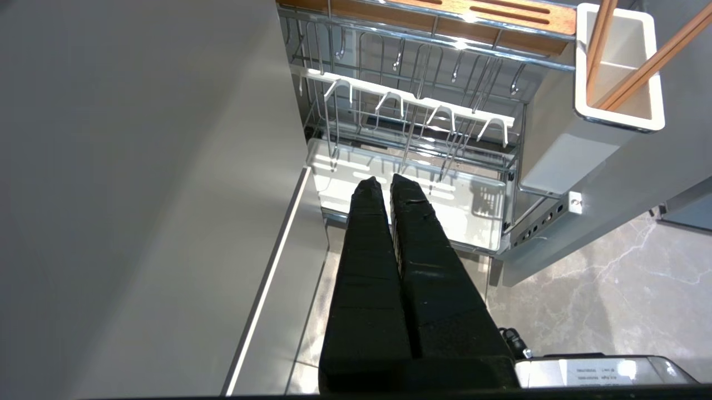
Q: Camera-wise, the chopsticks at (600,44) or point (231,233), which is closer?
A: point (231,233)
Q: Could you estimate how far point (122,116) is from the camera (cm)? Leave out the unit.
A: 15.3
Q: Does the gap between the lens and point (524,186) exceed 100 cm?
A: no
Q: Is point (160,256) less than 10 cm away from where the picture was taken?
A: no
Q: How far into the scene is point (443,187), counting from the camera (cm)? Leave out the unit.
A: 77.2
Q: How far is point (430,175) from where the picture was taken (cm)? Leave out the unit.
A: 78.3
